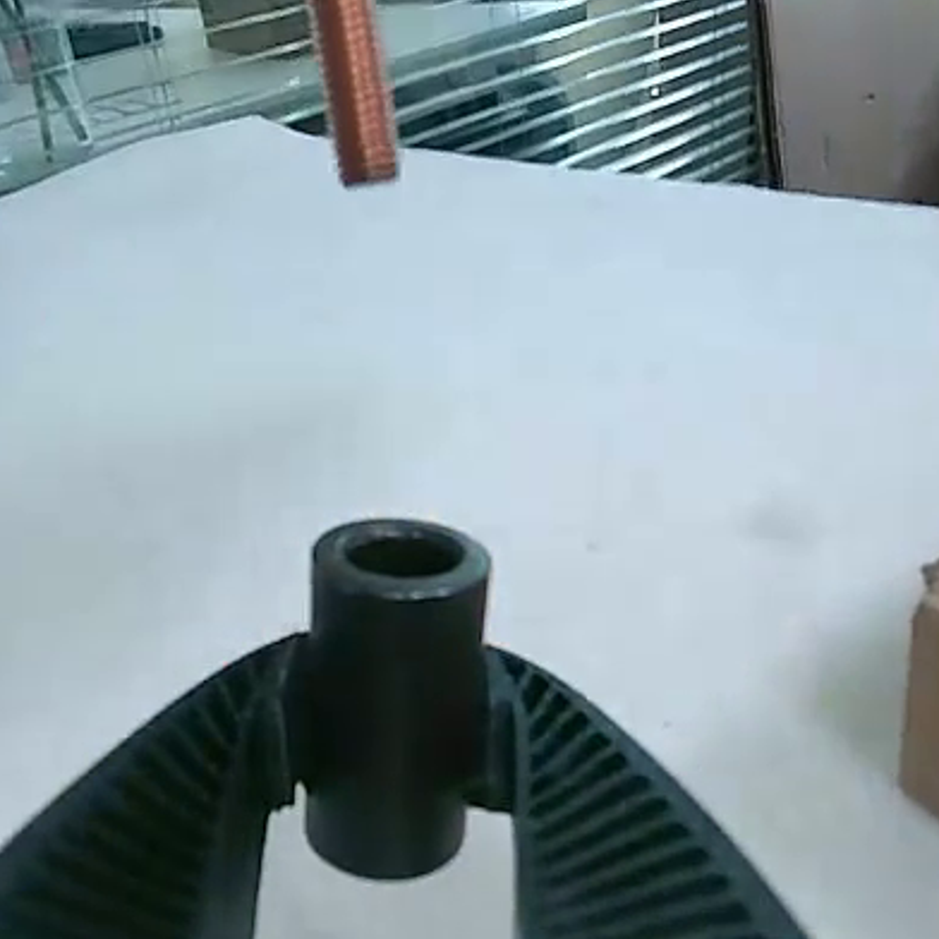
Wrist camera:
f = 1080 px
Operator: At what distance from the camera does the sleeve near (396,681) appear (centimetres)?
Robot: 10.9
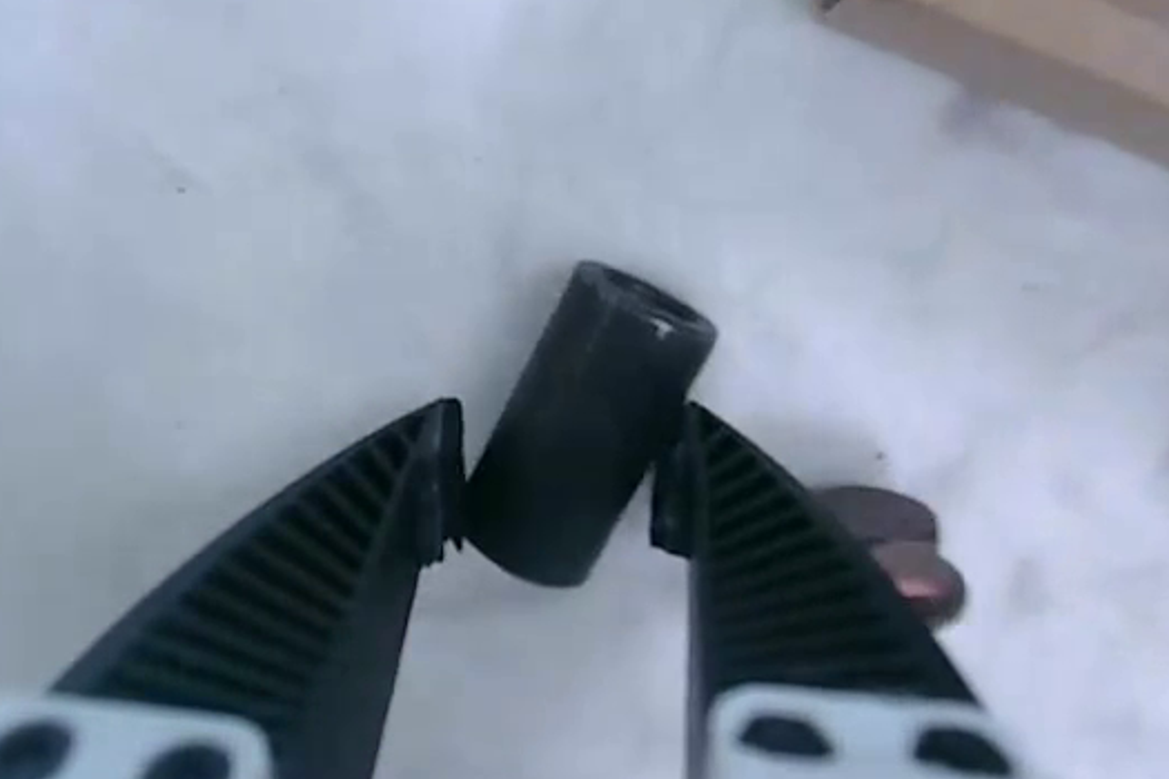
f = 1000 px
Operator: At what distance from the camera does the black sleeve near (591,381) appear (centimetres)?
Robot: 11.7
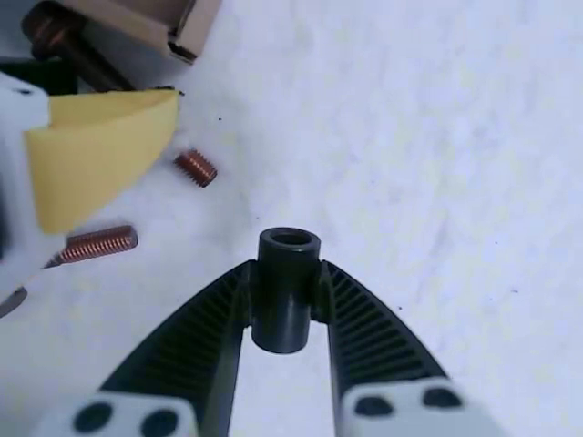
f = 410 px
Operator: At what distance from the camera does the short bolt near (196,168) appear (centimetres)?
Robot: 14.8
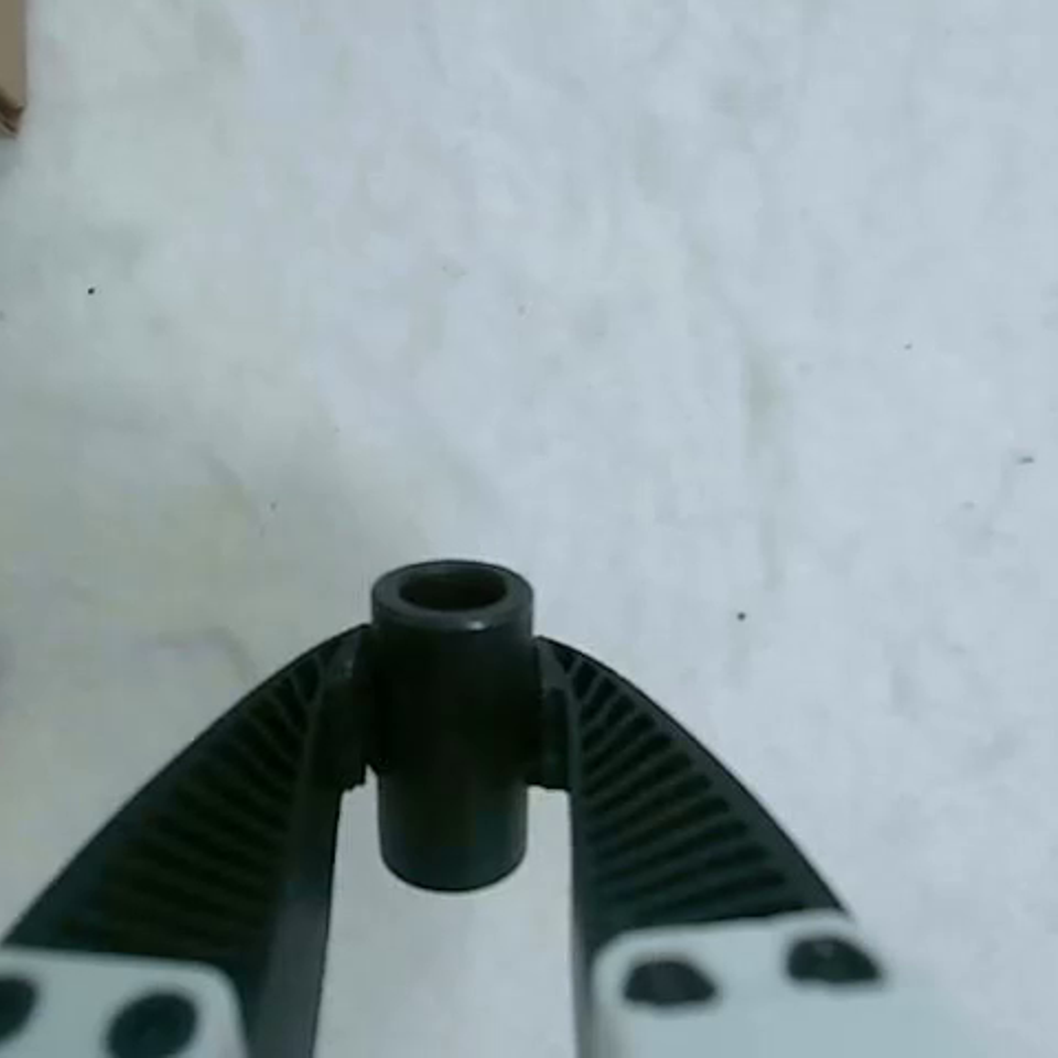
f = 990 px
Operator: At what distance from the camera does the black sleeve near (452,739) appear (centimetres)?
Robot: 11.6
